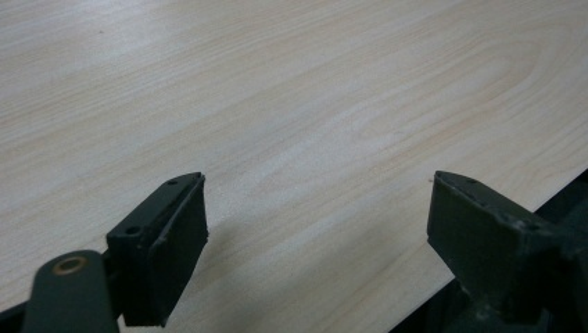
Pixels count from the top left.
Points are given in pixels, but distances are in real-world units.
Q1. Can you measure the spot at pixel (336, 146) to the spot at pixel (204, 29)?
A1. approximately 9.8 cm

Q2. the spot at pixel (204, 29) or the spot at pixel (336, 146) nearer to camera
A2. the spot at pixel (336, 146)

Q3. Distance between the spot at pixel (253, 40) and the spot at pixel (409, 88) please
A3. approximately 8.5 cm

Q4. What's the z-distance of the spot at pixel (266, 138) from the camera?
A4. approximately 13.3 cm

Q5. I'd like to know which is nearer the camera: the spot at pixel (416, 243) or the spot at pixel (253, 40).
A5. the spot at pixel (416, 243)

Q6. In this picture, how far from the camera is the spot at pixel (409, 88)?
A6. approximately 15.0 cm

